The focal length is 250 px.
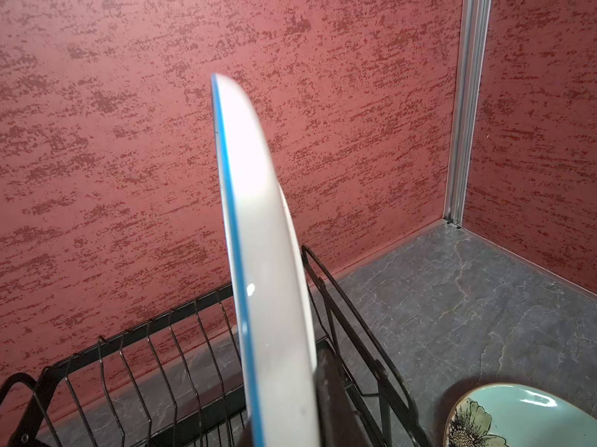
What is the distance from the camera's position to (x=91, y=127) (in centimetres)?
32.5

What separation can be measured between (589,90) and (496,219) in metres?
0.29

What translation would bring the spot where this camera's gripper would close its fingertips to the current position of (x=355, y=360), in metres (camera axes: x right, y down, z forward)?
(0.096, 0.168, 0.334)

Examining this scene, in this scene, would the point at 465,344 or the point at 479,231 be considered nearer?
the point at 465,344

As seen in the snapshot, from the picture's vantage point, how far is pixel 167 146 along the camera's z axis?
0.37 metres

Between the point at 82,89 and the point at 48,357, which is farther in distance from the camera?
the point at 48,357

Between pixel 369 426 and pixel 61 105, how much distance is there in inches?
16.88

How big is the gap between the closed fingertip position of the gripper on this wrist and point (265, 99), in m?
0.38

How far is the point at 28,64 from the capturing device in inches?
11.09

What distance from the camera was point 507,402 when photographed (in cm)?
32.4

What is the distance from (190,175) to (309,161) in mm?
206

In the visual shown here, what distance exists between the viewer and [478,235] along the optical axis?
663mm

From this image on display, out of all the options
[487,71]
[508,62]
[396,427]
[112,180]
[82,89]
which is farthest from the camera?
[487,71]

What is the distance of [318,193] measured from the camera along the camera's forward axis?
0.50 meters

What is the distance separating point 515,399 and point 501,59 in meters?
0.54

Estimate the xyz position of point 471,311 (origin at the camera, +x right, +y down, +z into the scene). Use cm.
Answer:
(31.2, 14.9, 45.3)

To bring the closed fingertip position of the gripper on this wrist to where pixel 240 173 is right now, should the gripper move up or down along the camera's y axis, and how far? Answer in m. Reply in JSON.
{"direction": "up", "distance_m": 0.064}

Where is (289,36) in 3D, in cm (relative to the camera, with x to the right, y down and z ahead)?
(-1.4, -25.9, 37.1)

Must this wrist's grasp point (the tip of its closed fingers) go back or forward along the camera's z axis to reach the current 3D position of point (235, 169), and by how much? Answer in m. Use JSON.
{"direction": "back", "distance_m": 0.023}

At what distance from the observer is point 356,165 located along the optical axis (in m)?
0.52

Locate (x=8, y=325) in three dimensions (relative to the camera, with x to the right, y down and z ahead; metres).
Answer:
(-0.441, 0.145, 0.387)

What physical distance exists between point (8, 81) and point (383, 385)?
1.542 ft

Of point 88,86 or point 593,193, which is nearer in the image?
point 88,86

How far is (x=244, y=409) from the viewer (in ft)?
1.10

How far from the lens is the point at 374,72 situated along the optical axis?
1.479ft

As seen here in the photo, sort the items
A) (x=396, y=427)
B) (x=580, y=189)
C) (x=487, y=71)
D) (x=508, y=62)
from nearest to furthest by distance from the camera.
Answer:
1. (x=396, y=427)
2. (x=580, y=189)
3. (x=508, y=62)
4. (x=487, y=71)

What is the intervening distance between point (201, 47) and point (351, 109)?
0.26m
